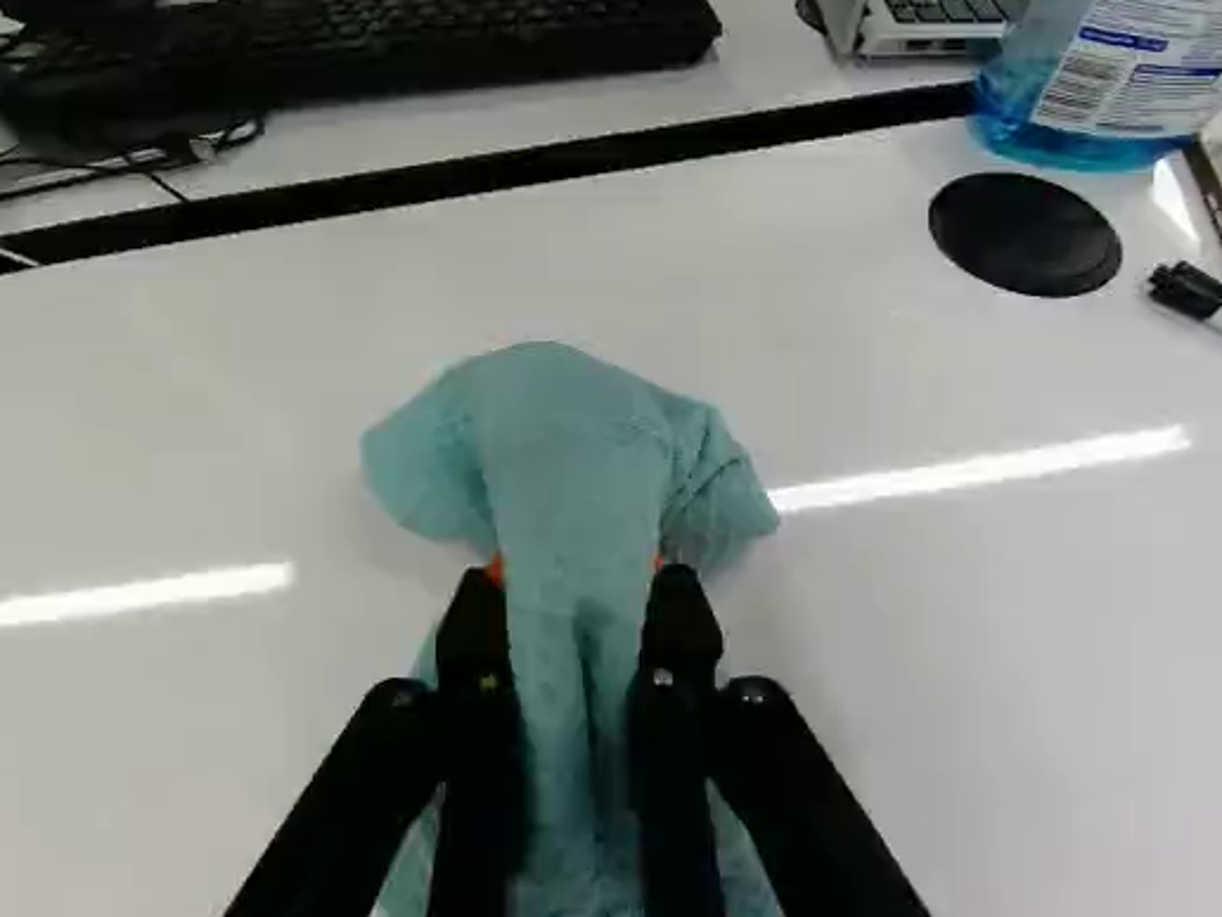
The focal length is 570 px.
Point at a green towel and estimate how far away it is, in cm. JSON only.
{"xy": [574, 467], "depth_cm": 14.8}
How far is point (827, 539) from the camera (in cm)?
21.0
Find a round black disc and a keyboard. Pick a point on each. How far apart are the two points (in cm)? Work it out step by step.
Round black disc: at (1014, 231), depth: about 27.8 cm
Keyboard: at (242, 58), depth: about 32.8 cm
Offset across the image: about 43.1 cm
Depth offset = 32.8 - 27.8 = 5.0 cm
Straight-line distance = sqrt(offset across the image^2 + depth offset^2) = sqrt(43.1^2 + 5.0^2) = 43.4 cm
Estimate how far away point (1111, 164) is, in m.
0.293
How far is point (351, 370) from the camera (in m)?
0.260
